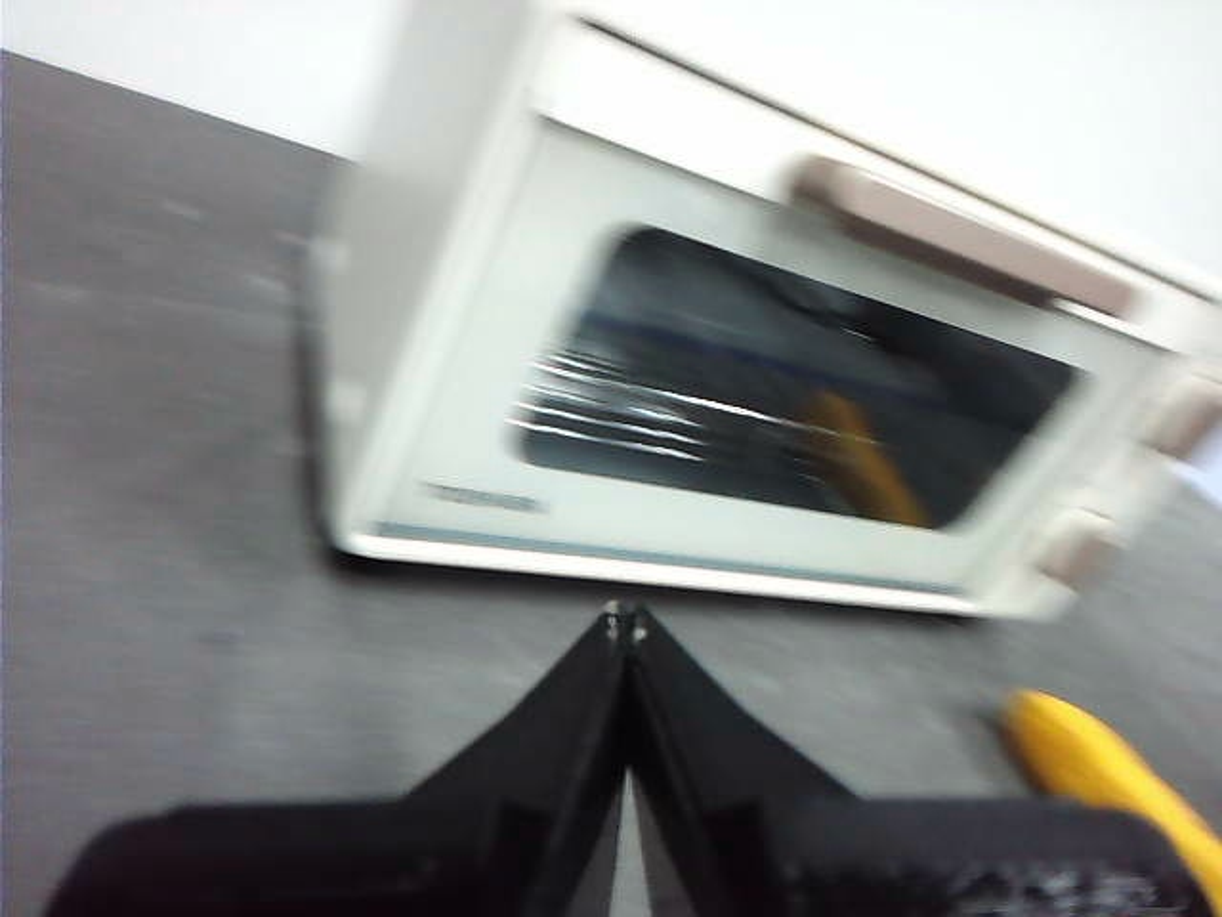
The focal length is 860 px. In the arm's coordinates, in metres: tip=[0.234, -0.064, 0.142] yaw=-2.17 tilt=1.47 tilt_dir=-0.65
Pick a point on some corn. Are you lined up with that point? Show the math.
Corn: pixel (1108, 767)
Going straight down, the gripper lands: below the image
Error right in the image ≈ 0.252 m
Error up in the image ≈ 0.159 m
Image right, in the arm's axes = (cos(yaw), sin(yaw)) = (cos(-2.17), sin(-2.17)) = (-0.564, -0.826)
Image up, in the arm's axes = (-sin(yaw), cos(yaw)) = (0.826, -0.564)
Move = error right · image right + error up · image up = 0.252 · (-0.564, -0.826) + 0.159 · (0.826, -0.564) = (-0.011, -0.298) m
New position = tip + move = (0.234, -0.064) + (-0.011, -0.298) = (0.223, -0.362) m
Length of the move = √((-0.011)² + (-0.298)²) = 0.298 m
Lined up (within 0.02 m)? 0.298 ≥ 0.02, so no
